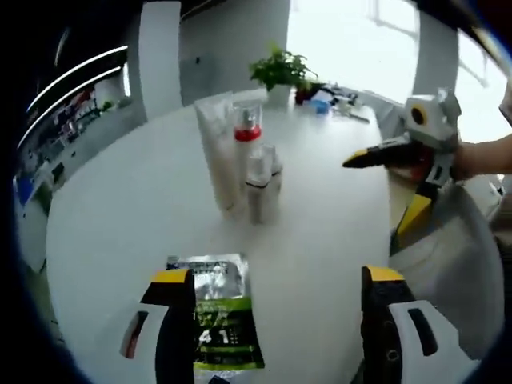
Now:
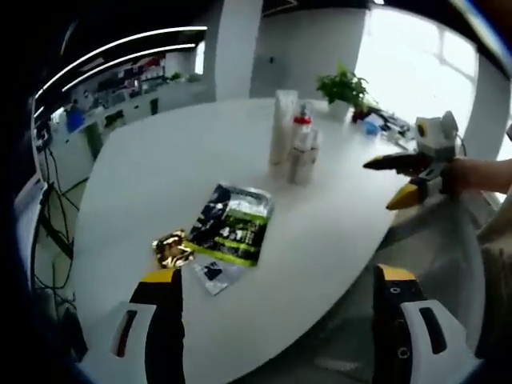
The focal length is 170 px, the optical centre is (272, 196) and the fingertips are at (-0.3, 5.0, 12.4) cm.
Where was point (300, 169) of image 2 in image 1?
[264, 207]
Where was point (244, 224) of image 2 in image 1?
[224, 319]
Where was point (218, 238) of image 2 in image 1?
[202, 347]
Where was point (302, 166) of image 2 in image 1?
[265, 204]
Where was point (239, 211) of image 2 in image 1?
[210, 301]
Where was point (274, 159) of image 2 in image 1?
[224, 203]
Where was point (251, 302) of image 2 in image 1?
out of view
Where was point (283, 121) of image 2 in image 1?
[221, 144]
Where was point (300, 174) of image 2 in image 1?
[265, 211]
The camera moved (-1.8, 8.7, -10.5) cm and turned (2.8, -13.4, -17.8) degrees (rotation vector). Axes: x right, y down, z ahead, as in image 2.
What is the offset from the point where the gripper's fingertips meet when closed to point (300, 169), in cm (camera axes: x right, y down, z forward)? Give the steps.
In image 1: (264, 207)
Lens distortion: small
With the camera's turn undone = (264, 207) rotated by (-2.8, 13.4, 17.8) degrees = (299, 219)
Parallax in y = 219 - 169 = 50 px
Pixels from centre = 219 - 196 = 23 px
Depth = (focal length * move down - pixels from centre * move ahead) / parallax = (170 * 8.7 - 23 * (-10.5)) / 50 = (1479 - (-241.5)) / 50 = 1720.5 / 50 = 34.4 cm
Right of the camera: about 5.7 cm
Down from the camera: about -5.7 cm
From the fingertips = (right, down, depth) - fingertips = (5.7, -5.7, 34.4) - (-0.3, 5.0, 12.4) = (6.0, -10.7, 22.0) cm
Between the fingers? no
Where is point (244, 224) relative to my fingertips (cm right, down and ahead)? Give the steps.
In image 1: (224, 319)
Lens distortion: too large to triangulate
Depth: about 26.7 cm
Right of the camera = (x - centre x) * depth / focal length = (244 - 272) * 26.7 / 170 = -4.4 cm
Down from the camera = (y - centre y) * depth / focal length = (224 - 196) * 26.7 / 170 = 4.4 cm
From the fingertips = (right, down, depth) - fingertips = (-4.4, 4.4, 26.7) - (-0.3, 5.0, 12.4) = (-4.1, -0.6, 14.3) cm
Between the fingers? no
